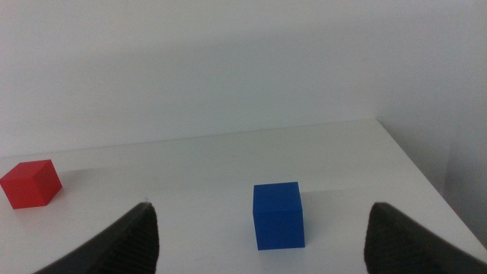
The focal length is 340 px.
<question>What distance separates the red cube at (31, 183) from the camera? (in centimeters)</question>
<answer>48.8 centimeters</answer>
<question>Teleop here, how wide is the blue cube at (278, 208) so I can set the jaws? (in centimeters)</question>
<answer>4.8 centimeters</answer>
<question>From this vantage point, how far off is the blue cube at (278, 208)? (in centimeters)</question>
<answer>34.2 centimeters</answer>
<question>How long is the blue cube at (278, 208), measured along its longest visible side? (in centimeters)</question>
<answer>6.8 centimeters</answer>
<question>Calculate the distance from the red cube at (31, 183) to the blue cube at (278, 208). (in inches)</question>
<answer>14.3 inches</answer>
